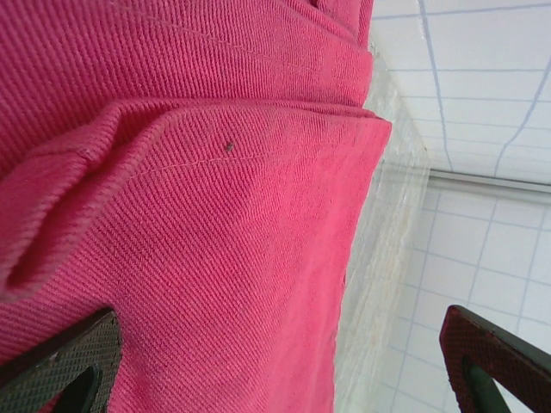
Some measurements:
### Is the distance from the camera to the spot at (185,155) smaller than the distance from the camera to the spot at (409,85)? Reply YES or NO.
YES

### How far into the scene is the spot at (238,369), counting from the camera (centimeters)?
13.0 cm

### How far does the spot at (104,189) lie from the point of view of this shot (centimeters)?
7.6 cm

